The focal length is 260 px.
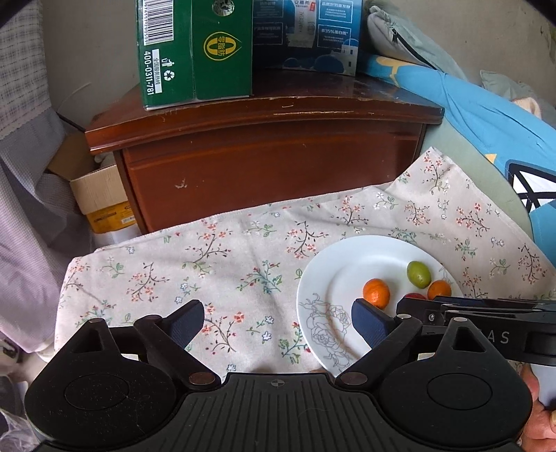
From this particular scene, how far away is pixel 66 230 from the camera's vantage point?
0.373 meters

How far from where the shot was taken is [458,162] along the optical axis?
324 mm

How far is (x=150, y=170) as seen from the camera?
27.1 cm

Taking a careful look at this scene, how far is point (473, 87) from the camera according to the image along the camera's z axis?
10.24 inches

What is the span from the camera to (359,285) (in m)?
0.283

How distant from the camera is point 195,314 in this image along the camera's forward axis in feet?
0.417

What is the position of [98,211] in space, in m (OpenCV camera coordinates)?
(-0.346, -0.054, 0.409)

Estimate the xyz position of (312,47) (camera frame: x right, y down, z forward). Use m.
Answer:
(0.067, -0.381, 0.407)

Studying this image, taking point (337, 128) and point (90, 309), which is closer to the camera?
point (90, 309)

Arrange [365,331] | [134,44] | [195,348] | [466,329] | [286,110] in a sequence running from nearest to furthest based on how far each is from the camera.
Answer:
1. [466,329]
2. [365,331]
3. [195,348]
4. [286,110]
5. [134,44]

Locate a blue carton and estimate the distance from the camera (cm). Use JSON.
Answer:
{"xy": [313, 35], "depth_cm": 38.8}

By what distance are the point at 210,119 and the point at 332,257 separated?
20.6 centimetres

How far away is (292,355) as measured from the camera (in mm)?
231

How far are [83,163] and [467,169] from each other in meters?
0.721

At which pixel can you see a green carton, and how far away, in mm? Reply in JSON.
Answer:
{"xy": [195, 52], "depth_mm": 191}

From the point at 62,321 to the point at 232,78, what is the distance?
340 mm

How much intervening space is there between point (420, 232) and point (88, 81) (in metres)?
0.804

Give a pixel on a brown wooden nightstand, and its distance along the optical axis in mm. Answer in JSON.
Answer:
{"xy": [271, 156], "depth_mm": 315}

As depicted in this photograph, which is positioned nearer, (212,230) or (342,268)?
(342,268)

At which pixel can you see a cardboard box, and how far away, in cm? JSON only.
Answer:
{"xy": [101, 198], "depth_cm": 38.1}

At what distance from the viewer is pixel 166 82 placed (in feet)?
0.672
